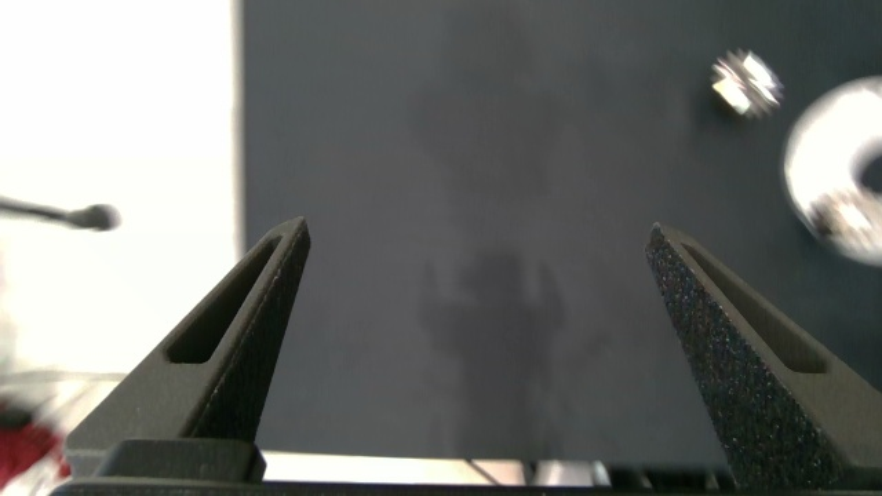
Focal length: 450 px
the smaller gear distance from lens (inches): 14
